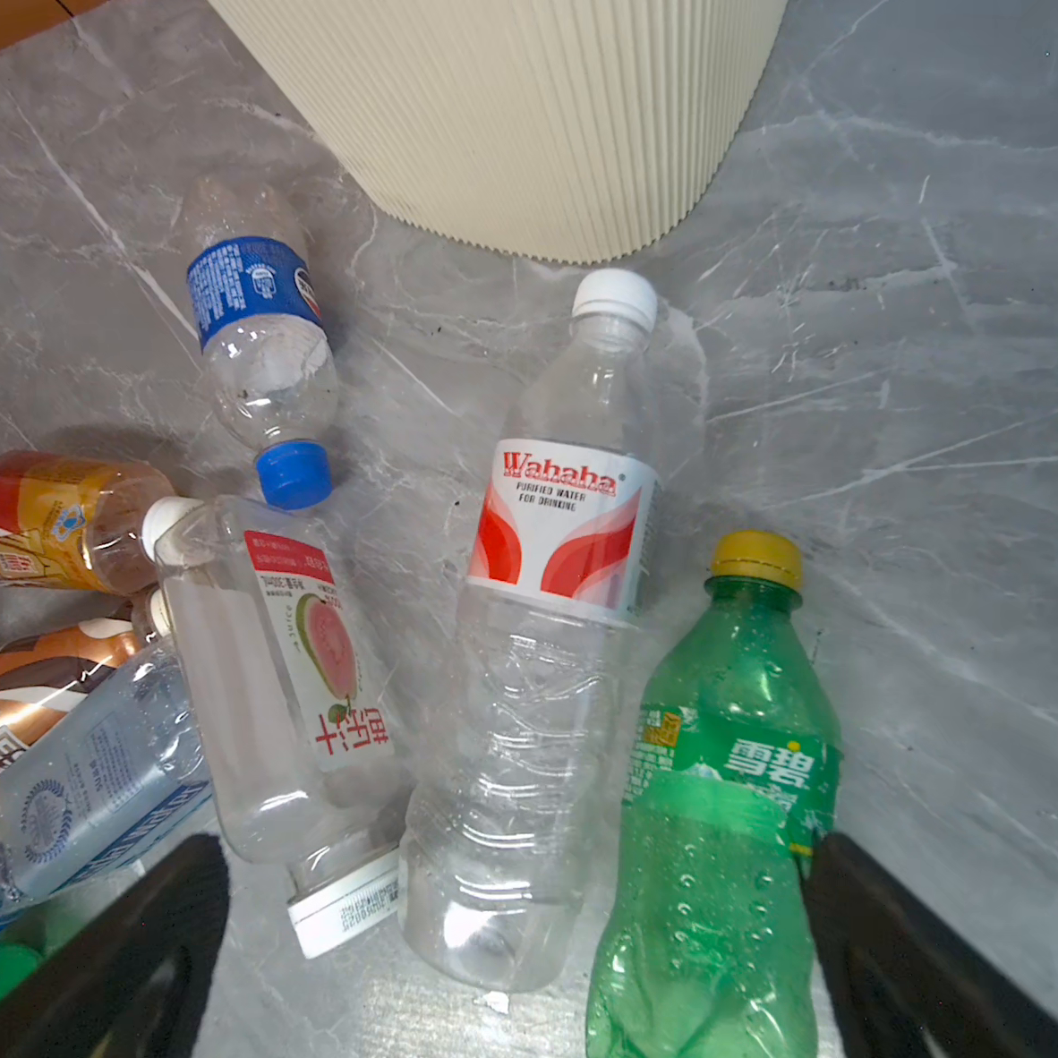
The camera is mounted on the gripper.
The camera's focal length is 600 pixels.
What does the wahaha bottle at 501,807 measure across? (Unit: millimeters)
55
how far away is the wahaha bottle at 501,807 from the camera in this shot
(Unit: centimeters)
18.8
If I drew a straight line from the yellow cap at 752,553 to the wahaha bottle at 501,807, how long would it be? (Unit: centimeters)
11.4
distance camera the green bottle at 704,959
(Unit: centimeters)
15.8
